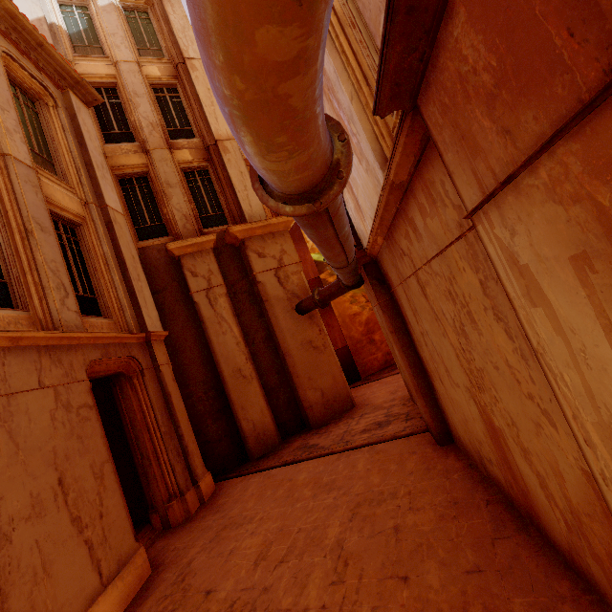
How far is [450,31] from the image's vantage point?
1.26 m

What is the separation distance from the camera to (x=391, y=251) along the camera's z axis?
473cm

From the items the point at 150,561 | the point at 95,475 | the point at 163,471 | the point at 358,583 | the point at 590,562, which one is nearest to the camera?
the point at 590,562

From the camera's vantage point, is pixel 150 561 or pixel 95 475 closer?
pixel 95 475

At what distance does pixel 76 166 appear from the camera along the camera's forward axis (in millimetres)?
8453

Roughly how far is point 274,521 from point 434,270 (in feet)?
17.4

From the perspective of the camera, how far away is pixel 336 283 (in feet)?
30.6

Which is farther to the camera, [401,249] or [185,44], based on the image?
[185,44]

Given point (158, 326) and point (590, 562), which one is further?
point (158, 326)

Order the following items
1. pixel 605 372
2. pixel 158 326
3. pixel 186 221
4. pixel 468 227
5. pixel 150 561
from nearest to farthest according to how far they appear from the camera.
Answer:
1. pixel 605 372
2. pixel 468 227
3. pixel 150 561
4. pixel 158 326
5. pixel 186 221

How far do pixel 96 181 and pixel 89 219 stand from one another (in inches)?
54.0

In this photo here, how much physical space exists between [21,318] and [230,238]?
682 cm

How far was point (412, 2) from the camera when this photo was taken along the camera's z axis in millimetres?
1269

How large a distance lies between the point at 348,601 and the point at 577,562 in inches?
89.6

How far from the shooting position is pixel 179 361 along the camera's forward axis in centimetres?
995

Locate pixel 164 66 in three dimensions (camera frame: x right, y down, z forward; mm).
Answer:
(-5729, -9730, 12430)

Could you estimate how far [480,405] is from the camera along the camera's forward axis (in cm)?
353

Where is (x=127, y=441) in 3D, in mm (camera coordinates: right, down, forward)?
(-4489, 3406, 7703)

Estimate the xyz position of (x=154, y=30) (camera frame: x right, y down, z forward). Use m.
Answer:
(-6.45, -11.74, 13.02)

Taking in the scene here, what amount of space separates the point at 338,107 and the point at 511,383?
4.44 metres

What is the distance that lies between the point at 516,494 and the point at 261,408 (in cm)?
776

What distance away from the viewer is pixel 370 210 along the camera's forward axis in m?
5.33

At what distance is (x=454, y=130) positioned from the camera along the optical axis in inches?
59.4
